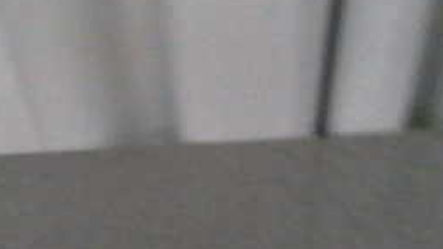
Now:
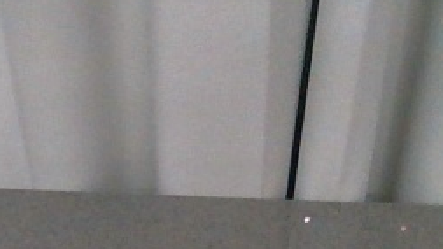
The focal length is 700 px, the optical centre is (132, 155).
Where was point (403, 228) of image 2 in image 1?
out of view
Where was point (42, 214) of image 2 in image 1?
[58, 182]
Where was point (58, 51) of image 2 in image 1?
[54, 5]
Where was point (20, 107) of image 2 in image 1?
[18, 70]
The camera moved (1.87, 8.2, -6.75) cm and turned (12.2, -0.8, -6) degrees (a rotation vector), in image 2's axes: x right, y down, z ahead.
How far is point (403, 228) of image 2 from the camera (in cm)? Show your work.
In image 1: out of view, so can't triangulate
Depth by eye ≈ 58.9 cm
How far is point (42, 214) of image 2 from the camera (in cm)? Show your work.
In image 1: (58, 182)
Lens distortion: small
With the camera's turn undone = (58, 182) rotated by (-12.2, 0.8, 6) degrees = (55, 327)
Disparity in y = 327 − 214 = 113 px
Pixels from centre = 327 − 155 = 172 px
Depth = (focal length × move down − pixels from centre × move ahead) / disparity = (700 × 8.2 − 172 × (-6.75)) / 113 = (5740 − (-1161)) / 113 = 6901 / 113 = 61.1 cm
